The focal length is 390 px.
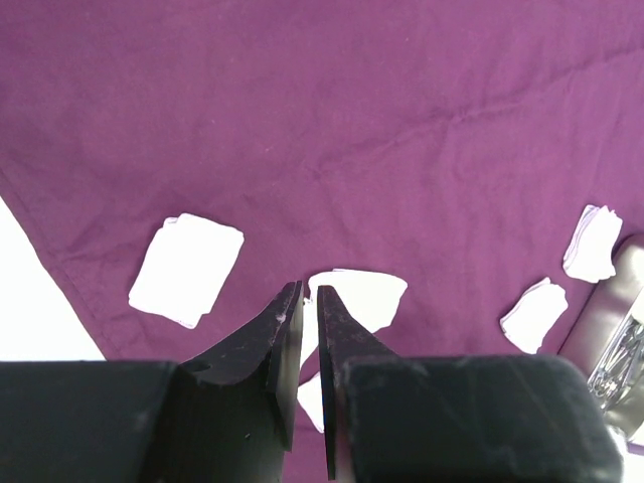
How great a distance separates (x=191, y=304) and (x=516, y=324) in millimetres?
310

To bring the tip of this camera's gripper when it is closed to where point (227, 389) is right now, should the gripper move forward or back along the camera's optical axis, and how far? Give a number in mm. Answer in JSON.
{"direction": "back", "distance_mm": 102}

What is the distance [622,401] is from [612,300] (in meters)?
0.185

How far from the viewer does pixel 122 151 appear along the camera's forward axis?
0.796 feet

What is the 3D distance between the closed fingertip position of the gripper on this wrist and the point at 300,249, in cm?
15.4

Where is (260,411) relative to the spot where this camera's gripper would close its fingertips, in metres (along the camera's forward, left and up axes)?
(-0.080, 0.006, -0.013)

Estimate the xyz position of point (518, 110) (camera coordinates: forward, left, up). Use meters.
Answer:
(0.332, -0.165, 0.117)

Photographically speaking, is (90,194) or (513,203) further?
(513,203)

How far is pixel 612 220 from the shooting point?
39.4cm

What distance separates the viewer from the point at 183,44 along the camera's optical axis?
238 mm

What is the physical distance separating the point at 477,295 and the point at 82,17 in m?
0.368

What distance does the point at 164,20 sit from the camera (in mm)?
231

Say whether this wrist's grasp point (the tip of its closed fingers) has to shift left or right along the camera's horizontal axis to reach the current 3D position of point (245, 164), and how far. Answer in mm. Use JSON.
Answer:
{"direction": "left", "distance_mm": 49}

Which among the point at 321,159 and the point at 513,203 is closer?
the point at 321,159

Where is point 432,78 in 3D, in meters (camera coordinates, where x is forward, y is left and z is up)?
(0.299, -0.082, 0.128)

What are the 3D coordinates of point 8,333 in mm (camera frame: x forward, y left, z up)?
(252, 204, -56)

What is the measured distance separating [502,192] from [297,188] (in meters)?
0.191

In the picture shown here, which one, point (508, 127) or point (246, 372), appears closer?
point (246, 372)

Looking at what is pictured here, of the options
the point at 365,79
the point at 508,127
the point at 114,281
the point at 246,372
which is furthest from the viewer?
the point at 508,127

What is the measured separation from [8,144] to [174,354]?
0.170 meters

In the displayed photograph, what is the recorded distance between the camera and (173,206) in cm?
26.2

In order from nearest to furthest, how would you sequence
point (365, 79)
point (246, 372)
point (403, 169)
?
point (246, 372), point (365, 79), point (403, 169)

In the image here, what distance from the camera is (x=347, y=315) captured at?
107 mm

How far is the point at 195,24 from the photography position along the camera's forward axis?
0.237 m

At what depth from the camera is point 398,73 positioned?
0.289 m

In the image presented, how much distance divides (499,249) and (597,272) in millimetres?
121

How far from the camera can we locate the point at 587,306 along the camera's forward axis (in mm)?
430
